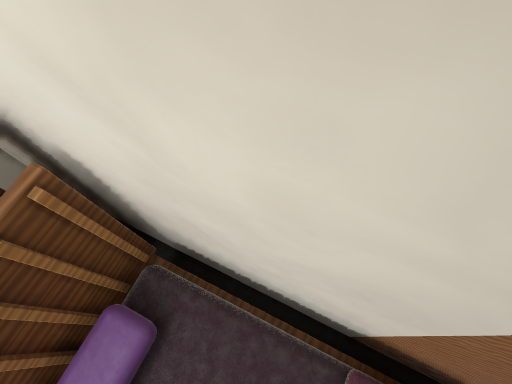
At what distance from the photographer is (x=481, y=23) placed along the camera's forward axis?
0.505ft

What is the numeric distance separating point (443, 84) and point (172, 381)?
136.1 cm

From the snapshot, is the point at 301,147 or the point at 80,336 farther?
the point at 80,336

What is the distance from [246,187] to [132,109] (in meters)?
0.20

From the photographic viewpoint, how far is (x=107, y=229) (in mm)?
1228

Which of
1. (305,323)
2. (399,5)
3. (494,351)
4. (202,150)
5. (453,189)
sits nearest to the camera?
(399,5)

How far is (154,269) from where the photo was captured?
1.41m

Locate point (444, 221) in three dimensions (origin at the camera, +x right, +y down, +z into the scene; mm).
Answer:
(189, 30, 318)

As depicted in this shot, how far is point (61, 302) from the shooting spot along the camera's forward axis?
1.15 metres

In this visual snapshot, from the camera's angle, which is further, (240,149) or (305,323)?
(305,323)

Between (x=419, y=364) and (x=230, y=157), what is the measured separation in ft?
4.65

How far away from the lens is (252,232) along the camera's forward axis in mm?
719

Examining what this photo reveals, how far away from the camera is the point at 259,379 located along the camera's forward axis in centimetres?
119.5

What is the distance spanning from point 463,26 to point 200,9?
16.7 centimetres

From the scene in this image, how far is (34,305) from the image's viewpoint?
1.03 m

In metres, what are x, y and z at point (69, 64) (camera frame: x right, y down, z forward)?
(-0.239, -0.164, 0.406)

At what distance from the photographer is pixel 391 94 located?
8.45 inches

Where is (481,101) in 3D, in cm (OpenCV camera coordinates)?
(13.5, -5.4, 18.9)

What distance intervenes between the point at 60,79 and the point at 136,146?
15.2cm

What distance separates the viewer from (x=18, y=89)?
0.60m

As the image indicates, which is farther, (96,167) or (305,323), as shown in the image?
(305,323)

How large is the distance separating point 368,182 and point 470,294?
0.28 metres

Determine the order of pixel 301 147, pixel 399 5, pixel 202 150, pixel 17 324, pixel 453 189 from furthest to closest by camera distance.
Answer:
1. pixel 17 324
2. pixel 202 150
3. pixel 301 147
4. pixel 453 189
5. pixel 399 5
